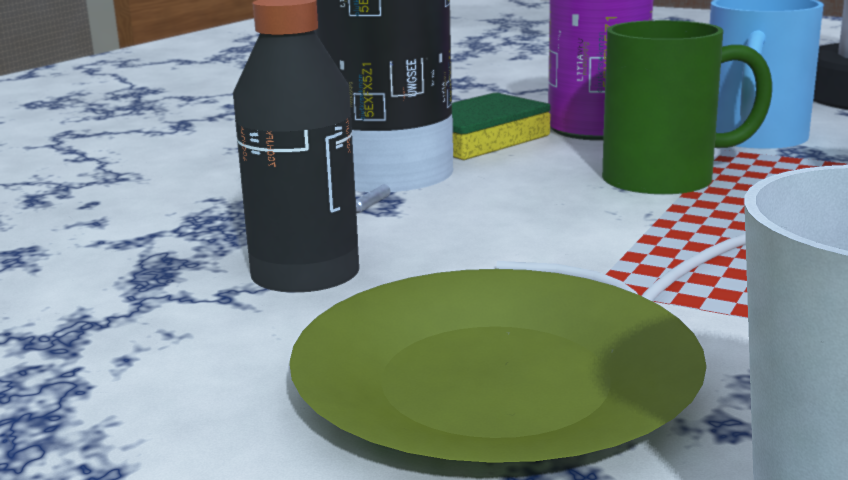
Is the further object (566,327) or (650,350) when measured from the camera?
(566,327)

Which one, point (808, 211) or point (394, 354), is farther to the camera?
point (394, 354)

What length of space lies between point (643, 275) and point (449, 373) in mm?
144

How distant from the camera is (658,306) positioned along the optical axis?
44.4 cm

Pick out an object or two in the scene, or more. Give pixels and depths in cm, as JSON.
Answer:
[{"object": "mug", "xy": [670, 104], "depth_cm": 61.3}, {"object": "plate", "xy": [497, 365], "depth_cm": 42.6}]

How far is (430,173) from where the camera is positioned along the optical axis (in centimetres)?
66.1

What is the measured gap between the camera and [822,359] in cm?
26.1

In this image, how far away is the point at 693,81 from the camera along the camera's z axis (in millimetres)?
610

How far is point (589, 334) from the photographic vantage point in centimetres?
44.3

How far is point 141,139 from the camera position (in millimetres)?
792

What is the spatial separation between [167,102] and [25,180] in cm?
22.5

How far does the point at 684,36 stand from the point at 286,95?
300 millimetres

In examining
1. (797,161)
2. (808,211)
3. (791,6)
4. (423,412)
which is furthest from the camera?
(791,6)

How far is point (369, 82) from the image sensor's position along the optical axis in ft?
2.065

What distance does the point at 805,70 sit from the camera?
2.315ft

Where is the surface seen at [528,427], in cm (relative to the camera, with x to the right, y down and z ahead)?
(3.9, 6.9, 38.0)

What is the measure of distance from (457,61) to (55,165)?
0.443 m

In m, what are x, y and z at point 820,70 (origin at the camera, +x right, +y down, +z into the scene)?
(0.316, -0.135, 0.821)
